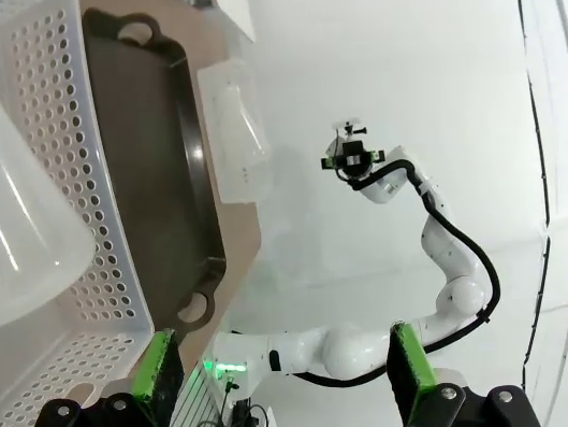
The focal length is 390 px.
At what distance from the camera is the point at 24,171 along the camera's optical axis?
180 mm

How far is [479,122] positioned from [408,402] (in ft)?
5.683

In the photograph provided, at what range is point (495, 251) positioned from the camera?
1.733 meters

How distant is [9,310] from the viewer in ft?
0.497

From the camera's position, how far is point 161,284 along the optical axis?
0.461m

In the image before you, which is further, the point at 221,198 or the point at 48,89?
the point at 221,198

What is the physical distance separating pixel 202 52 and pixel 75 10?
1.851 feet

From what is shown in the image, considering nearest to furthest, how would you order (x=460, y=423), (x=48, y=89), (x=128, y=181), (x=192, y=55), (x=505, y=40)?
(x=460, y=423)
(x=48, y=89)
(x=128, y=181)
(x=192, y=55)
(x=505, y=40)

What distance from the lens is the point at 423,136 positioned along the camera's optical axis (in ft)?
5.235

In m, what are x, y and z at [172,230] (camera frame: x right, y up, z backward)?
(-0.153, -0.023, -0.520)

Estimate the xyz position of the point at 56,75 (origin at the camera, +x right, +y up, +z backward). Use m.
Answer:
(-0.163, 0.100, -0.236)

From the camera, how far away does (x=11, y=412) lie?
19.2 cm

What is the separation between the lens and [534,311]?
181.5 centimetres

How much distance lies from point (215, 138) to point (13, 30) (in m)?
0.511

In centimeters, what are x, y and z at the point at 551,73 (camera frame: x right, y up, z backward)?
(127.0, 66.1, -145.5)

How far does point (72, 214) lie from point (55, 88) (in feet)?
0.348

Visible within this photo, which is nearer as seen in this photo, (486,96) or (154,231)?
(154,231)

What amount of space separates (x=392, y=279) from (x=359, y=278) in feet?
0.539

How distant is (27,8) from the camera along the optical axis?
0.704ft

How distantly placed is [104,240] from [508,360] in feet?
7.706

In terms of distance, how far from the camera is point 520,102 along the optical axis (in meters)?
1.509

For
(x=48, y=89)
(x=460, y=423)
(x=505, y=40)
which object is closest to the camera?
(x=460, y=423)
